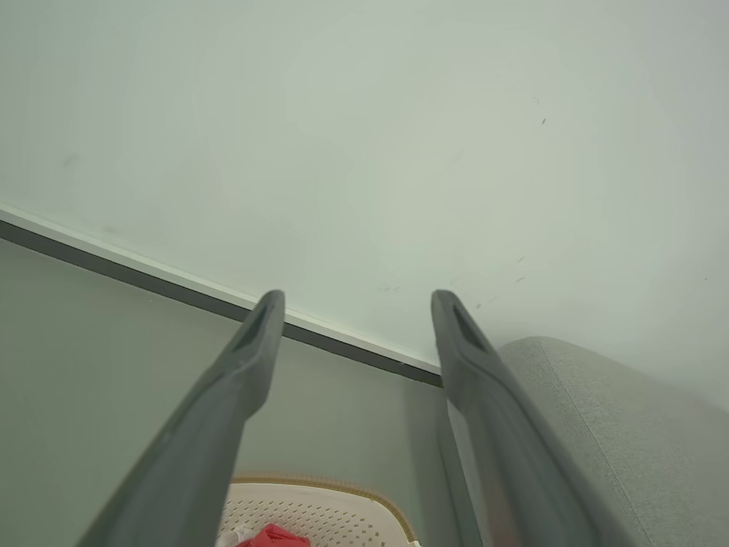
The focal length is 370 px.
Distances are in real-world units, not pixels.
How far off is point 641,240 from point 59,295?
1.029 meters

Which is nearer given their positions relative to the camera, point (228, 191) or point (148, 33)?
point (148, 33)

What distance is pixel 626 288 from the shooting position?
77.1 cm

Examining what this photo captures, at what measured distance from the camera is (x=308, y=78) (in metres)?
0.493

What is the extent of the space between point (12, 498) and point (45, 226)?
40.1 cm

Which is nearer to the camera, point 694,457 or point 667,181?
point 694,457

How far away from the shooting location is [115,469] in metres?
0.461

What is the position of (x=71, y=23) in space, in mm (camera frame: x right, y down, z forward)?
(-366, -313, 427)

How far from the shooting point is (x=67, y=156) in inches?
20.57

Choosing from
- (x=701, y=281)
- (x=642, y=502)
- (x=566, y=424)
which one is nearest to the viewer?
(x=642, y=502)

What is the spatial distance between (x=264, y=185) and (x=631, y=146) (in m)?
0.589

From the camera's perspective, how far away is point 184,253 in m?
0.640

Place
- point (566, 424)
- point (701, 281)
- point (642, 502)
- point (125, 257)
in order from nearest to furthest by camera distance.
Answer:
point (642, 502) → point (566, 424) → point (125, 257) → point (701, 281)

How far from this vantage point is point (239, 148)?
54.0 centimetres

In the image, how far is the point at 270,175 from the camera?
56.8 cm

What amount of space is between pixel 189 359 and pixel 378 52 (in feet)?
1.835

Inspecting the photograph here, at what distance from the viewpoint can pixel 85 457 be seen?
0.452 metres

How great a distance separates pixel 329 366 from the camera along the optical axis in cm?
77.7

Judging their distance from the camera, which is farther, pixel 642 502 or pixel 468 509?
pixel 468 509

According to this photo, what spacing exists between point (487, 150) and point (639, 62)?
0.237 metres

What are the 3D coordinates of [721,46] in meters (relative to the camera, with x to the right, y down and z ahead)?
(0.511, -0.325, 0.504)

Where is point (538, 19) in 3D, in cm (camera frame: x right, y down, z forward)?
(22.8, -33.4, 47.4)

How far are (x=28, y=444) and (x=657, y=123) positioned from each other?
986 mm
